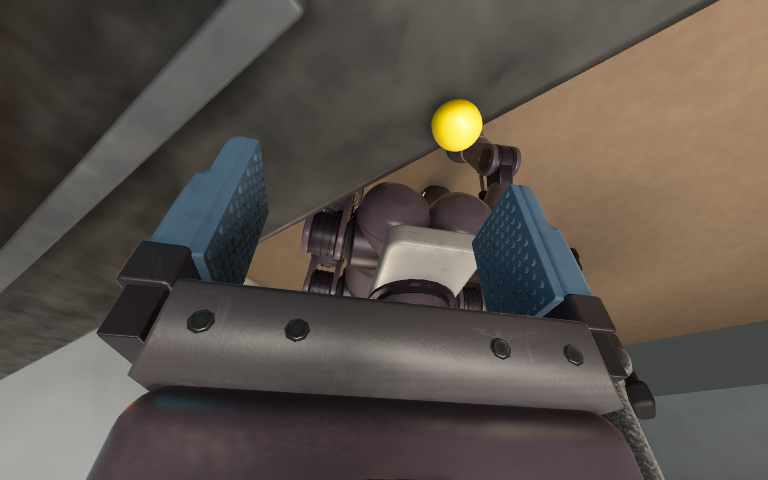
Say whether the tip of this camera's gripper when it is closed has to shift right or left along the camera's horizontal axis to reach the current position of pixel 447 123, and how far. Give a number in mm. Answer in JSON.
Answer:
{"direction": "right", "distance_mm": 36}

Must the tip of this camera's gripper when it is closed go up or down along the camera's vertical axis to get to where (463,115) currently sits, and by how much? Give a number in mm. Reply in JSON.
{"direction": "up", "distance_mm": 51}

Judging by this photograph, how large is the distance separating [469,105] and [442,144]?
2.5cm

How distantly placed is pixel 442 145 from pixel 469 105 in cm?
2.5

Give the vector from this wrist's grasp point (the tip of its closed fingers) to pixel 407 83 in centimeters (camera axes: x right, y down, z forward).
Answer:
(1.4, -7.2, 4.8)

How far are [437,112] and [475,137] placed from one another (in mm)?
26

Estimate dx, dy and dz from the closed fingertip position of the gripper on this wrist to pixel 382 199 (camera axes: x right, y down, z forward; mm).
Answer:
(-2, -60, 463)

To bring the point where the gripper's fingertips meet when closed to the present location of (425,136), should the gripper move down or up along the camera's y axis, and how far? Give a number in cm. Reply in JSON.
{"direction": "up", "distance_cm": 5.1}

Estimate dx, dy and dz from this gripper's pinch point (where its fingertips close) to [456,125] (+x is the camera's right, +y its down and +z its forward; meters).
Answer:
(0.040, -0.046, 0.041)

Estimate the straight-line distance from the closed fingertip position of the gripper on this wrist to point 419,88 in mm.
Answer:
89

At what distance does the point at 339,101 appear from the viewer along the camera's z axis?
0.186 metres

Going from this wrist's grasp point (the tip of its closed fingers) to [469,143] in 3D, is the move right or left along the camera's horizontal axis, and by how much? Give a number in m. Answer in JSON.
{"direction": "right", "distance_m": 0.050}

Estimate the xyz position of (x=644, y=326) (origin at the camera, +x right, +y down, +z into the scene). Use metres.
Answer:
(1.786, 0.593, 2.129)

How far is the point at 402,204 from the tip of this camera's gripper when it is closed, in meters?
0.460

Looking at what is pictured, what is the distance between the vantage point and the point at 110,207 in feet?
0.834

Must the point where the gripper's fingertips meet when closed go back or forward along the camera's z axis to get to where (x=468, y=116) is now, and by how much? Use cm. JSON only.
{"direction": "forward", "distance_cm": 3.9}

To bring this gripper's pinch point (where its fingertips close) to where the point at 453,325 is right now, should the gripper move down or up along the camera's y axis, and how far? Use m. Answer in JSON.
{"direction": "down", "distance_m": 0.036}

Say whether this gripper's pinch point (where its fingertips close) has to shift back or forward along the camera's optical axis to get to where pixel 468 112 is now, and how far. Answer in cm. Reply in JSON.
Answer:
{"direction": "forward", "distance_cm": 3.9}

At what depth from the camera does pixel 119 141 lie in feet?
0.577

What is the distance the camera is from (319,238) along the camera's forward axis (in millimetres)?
625
